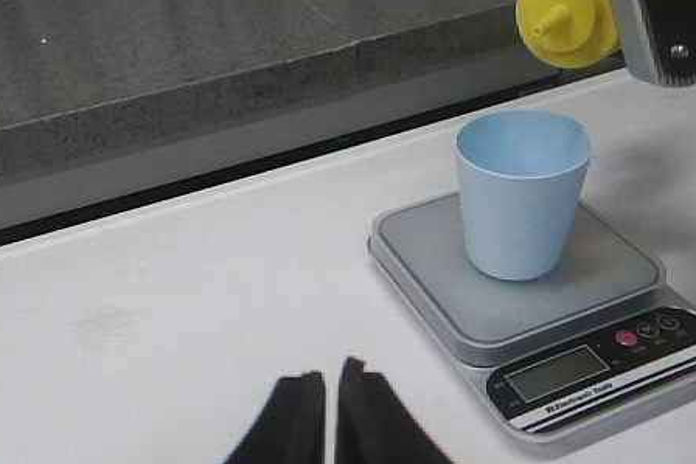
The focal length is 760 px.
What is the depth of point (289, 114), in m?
0.64
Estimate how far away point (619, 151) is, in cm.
63.0
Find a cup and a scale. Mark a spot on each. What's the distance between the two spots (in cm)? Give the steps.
Cup: pixel (521, 159), depth ≈ 46.4 cm
Scale: pixel (577, 353), depth ≈ 43.3 cm
Gap in the image plane ≈ 11.6 cm
Depth gap = 46.4 − 43.3 = 3.1 cm
Straight-line distance = √(gap in the image plane² + depth gap²) = √(11.6² + 3.1²) = 12.0 cm
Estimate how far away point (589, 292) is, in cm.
44.9
